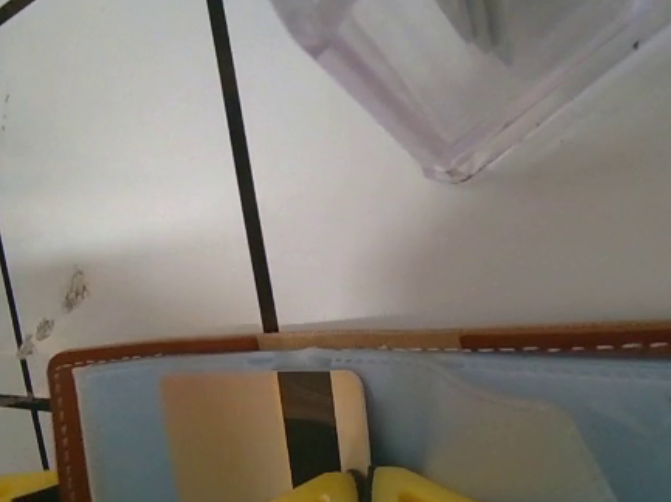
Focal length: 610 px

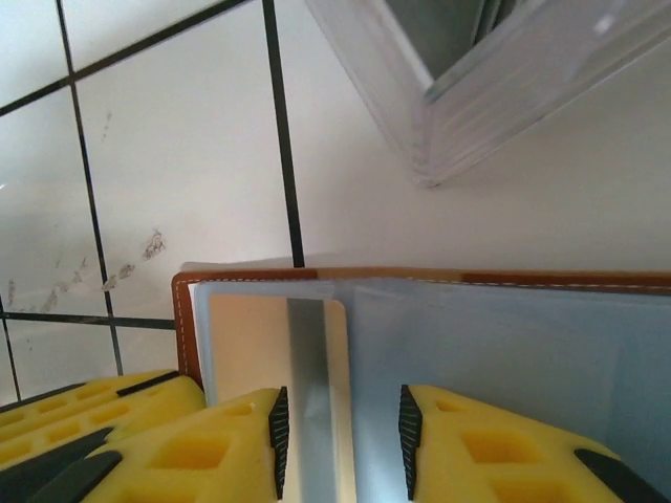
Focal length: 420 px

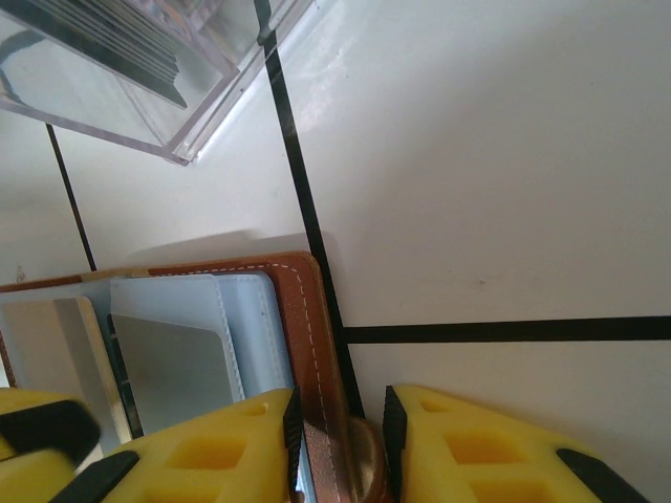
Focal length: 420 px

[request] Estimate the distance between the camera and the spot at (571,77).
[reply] about 2.4 in
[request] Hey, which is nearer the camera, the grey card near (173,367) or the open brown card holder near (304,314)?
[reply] the open brown card holder
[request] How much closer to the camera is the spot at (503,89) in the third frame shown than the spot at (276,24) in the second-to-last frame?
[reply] 1.9 in
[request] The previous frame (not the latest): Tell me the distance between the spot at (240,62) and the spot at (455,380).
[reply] about 4.2 in
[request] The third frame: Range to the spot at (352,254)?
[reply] about 3.5 in
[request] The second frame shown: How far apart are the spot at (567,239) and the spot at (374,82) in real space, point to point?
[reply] about 2.3 in
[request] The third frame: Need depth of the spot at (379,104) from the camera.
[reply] about 3.1 in
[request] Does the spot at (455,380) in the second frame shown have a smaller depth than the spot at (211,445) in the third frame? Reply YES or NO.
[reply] NO
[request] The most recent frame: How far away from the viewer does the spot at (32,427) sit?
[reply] about 4.5 in
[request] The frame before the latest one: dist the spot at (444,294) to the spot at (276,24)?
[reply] about 3.4 in
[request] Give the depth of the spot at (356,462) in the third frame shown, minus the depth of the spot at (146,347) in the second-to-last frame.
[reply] -2.8 in
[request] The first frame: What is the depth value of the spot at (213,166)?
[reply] about 4.6 in
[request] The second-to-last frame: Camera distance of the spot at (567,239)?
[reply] about 3.5 in
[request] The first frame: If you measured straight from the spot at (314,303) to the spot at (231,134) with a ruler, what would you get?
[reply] about 1.3 in
